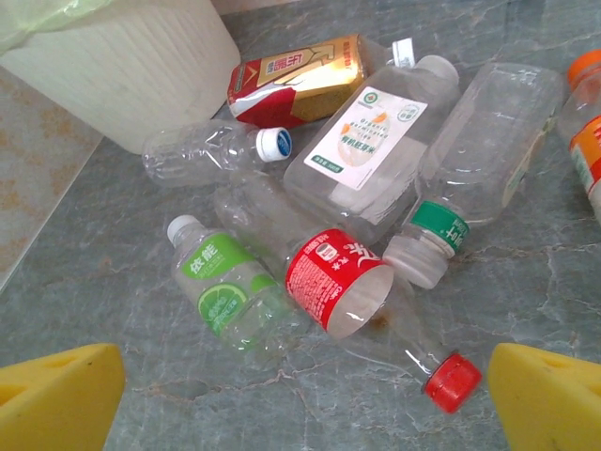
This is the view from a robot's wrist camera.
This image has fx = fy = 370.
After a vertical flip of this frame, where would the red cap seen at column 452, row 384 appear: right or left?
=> Right
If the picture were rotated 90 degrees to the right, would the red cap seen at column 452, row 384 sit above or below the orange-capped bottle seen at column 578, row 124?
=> Above
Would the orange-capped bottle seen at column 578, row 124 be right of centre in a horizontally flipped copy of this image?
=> No
